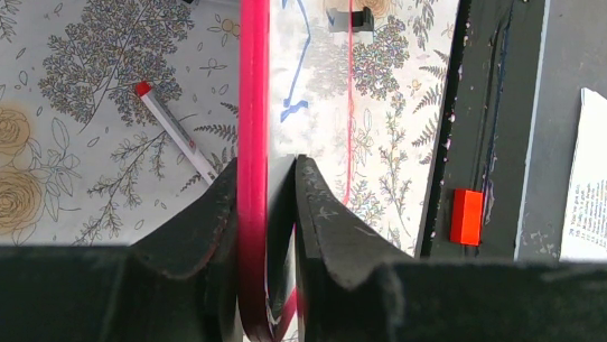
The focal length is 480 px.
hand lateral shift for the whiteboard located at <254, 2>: 0.1in left
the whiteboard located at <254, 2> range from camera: 4.0in
